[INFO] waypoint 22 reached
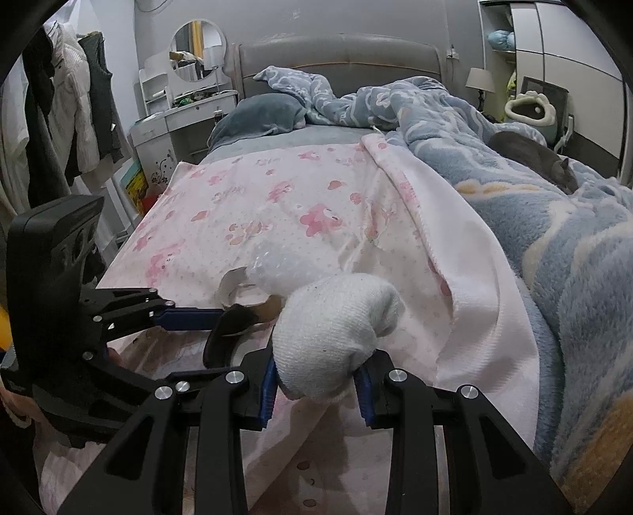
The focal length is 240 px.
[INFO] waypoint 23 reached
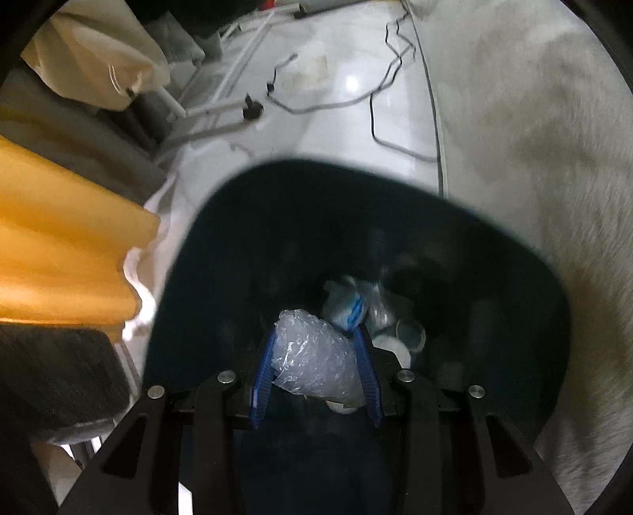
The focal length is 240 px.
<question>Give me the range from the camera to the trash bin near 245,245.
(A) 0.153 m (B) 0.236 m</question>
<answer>A</answer>
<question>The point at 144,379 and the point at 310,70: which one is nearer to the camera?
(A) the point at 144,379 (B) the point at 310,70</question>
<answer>A</answer>
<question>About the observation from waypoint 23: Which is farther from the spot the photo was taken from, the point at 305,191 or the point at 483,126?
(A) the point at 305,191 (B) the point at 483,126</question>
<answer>B</answer>
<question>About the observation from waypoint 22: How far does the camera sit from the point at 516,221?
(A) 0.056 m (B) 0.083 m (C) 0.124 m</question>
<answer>C</answer>
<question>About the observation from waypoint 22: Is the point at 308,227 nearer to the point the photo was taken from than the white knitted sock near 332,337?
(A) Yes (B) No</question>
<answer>B</answer>
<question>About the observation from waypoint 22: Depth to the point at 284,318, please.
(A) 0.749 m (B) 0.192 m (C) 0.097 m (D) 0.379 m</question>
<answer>C</answer>
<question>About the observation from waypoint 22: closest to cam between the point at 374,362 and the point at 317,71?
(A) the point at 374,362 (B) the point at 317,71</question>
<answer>A</answer>
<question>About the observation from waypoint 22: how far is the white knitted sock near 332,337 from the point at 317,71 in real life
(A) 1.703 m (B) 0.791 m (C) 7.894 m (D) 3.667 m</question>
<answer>A</answer>
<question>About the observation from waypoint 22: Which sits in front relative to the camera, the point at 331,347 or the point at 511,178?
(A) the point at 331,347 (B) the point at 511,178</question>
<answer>A</answer>
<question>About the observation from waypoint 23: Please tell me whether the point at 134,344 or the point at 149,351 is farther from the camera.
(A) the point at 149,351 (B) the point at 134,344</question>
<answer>B</answer>
